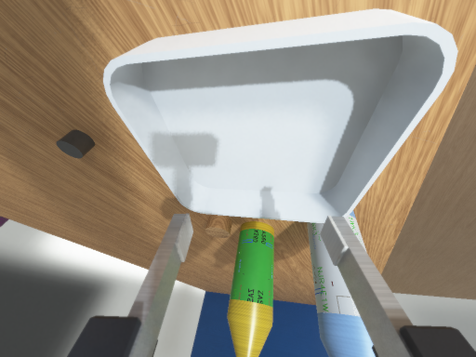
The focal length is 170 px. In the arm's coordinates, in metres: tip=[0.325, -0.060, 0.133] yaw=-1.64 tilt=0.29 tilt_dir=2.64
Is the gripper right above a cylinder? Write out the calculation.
Cylinder: at (218, 226)
Where the gripper would land: (264, 137)
Gap right in the image ~ -0.060 m
Gap up in the image ~ -0.188 m
Image right, in the arm's axes = (cos(yaw), sin(yaw)) = (cos(-1.64), sin(-1.64)) = (-0.069, -0.998)
Image up, in the arm's axes = (-sin(yaw), cos(yaw)) = (0.998, -0.069)
Move = gap right * image right + gap up * image up = -0.060 * (-0.069, -0.998) + (-0.188) * (0.998, -0.069) = (-0.183, 0.073) m
Goal = tip + move = (0.325, -0.060) + (-0.183, 0.073) = (0.142, 0.013) m
Distance to move = sqrt((-0.183)**2 + 0.073**2) = 0.197 m
Lined up (within 0.02 m)? 0.197 >= 0.02, so no
